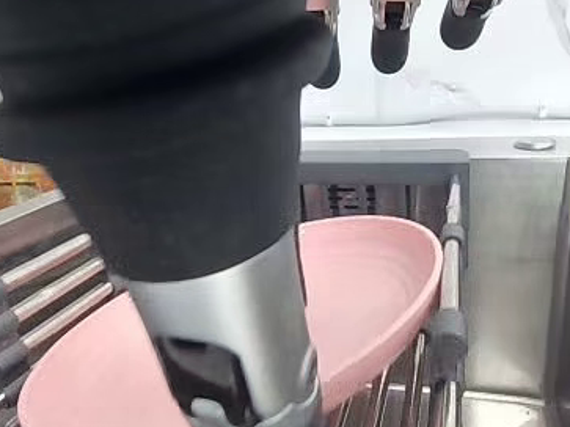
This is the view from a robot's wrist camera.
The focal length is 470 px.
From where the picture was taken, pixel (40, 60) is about 1.9 inches away.
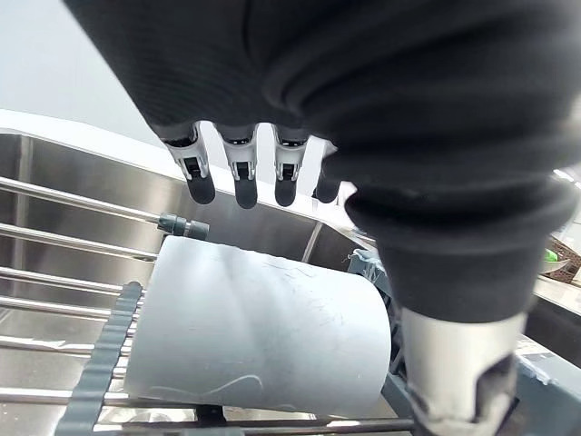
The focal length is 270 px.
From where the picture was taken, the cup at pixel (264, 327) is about 4.1 inches away.
